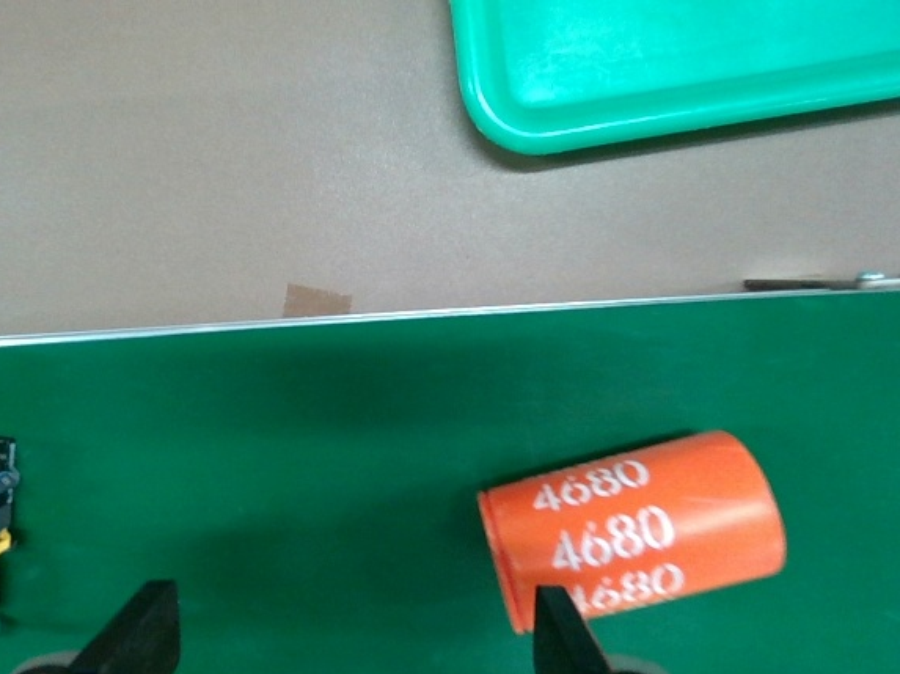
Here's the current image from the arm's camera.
Input: Were the photo reflected across its horizontal midline, where would the orange cylinder near (x=632, y=533) end up, left or right?
Output: right
Input: Within the frame, could more equal-width items be lined up side by side to the right of the orange cylinder near (x=632, y=533) than to its left?
Output: no
